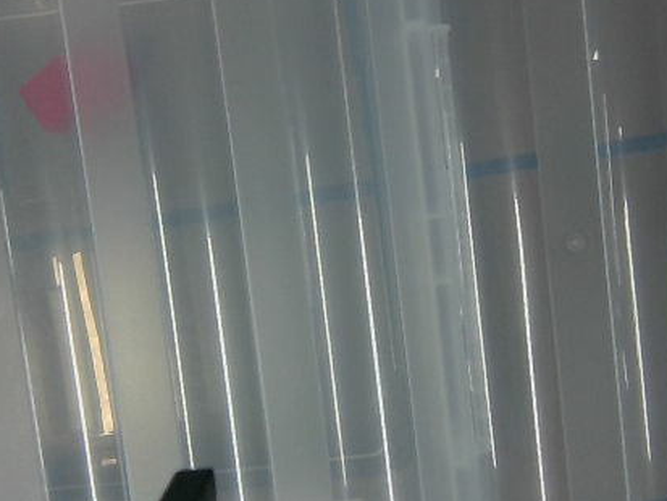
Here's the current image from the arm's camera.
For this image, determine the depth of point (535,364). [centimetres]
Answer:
I'd estimate 31.2 centimetres.
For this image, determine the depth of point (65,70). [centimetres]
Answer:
31.2 centimetres.
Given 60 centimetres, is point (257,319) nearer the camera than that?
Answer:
yes
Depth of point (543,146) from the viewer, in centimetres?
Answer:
29.8 centimetres, roughly.
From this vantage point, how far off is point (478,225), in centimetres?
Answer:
Approximately 30.6 centimetres.
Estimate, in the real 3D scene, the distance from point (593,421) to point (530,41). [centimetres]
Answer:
About 16.1 centimetres apart.
